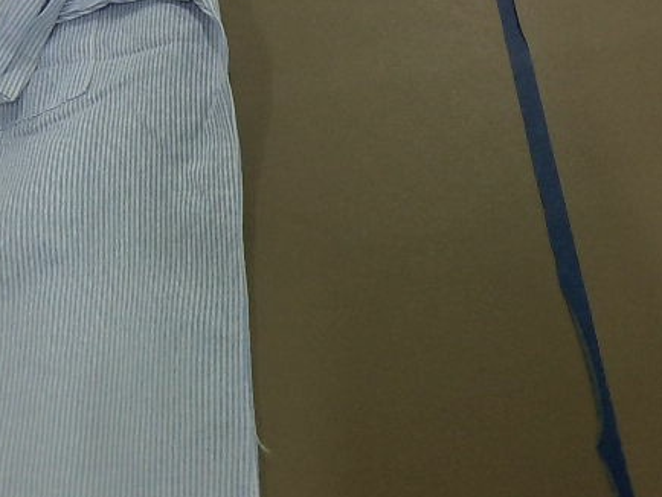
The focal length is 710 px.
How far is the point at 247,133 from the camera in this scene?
34.3 cm

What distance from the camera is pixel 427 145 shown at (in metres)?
0.328

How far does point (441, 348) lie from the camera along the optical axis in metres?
0.301

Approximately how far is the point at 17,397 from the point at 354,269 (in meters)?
0.163

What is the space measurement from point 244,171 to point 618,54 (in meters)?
0.183

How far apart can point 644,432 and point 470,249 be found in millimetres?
97

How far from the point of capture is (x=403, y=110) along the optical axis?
0.335 m

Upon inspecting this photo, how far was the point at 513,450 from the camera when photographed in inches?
11.26

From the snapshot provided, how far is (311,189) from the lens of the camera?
0.330m

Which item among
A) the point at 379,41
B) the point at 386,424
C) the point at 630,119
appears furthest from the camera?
the point at 379,41

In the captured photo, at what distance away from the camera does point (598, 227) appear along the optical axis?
306mm

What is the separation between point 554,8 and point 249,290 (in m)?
0.199

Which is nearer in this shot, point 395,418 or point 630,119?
point 395,418

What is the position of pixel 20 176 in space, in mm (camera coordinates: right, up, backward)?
(-156, 36, -348)

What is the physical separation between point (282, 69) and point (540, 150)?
0.430ft

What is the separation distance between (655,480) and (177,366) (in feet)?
0.640

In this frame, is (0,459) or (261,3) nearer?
(0,459)

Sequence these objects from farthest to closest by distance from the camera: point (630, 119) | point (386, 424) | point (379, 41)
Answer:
point (379, 41)
point (630, 119)
point (386, 424)

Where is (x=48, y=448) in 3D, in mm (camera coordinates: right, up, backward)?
(-124, -88, -311)

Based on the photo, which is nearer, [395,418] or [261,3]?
[395,418]

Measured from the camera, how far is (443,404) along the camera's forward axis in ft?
0.967

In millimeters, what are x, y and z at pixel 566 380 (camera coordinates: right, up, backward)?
(94, -53, -291)

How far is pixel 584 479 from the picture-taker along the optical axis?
280 mm
